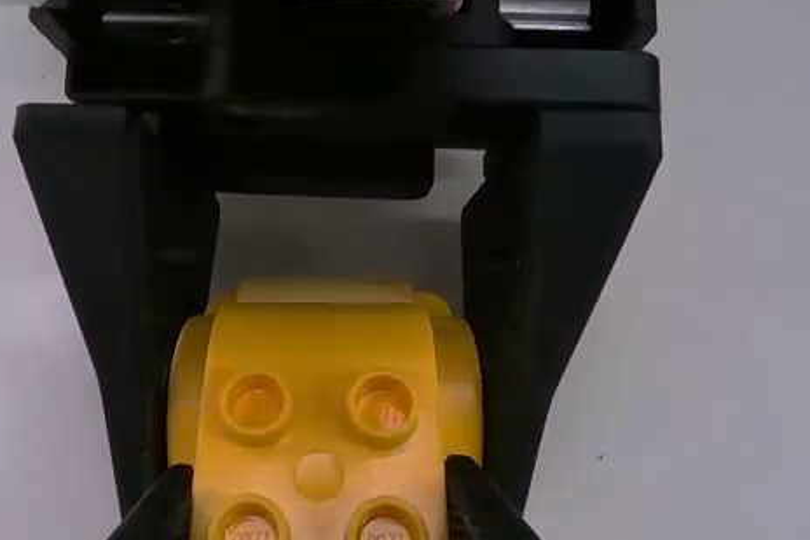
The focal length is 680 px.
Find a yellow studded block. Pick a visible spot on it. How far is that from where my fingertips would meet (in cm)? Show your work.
Where the fingertips would meet: at (325, 500), depth ≈ 9.5 cm
Yellow studded block: at (318, 430), depth ≈ 9.2 cm
Forward = object depth - fingertip depth = 9.2 - 9.5 = -0.3 cm
Right of the fingertips ≈ -0.1 cm
Down from the fingertips ≈ -1.1 cm
Distance = √(forward² + right² + down²) = √((-0.3)² + (-0.1)² + (-1.1)²) = 1.1 cm
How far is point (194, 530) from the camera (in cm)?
8.3
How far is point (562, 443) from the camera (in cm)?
14.4
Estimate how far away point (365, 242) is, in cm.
17.1
